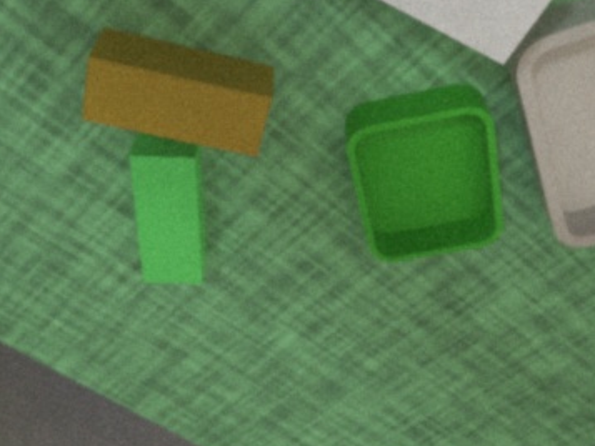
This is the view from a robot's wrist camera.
Q1. What depth would a depth sensor at the camera report for the tray at (x=425, y=172)?
A1. approx. 41.9 centimeters

Q2. Which is nearest the camera out of the spot at (x=75, y=80) and the spot at (x=474, y=333)?
A2. the spot at (x=75, y=80)

Q3. Give me the range from the camera to the spot at (x=17, y=113).
A3. approx. 40.1 centimeters

Q4. Can you tell me which is farther away, the spot at (x=14, y=218) or the spot at (x=139, y=380)?
A4. the spot at (x=139, y=380)

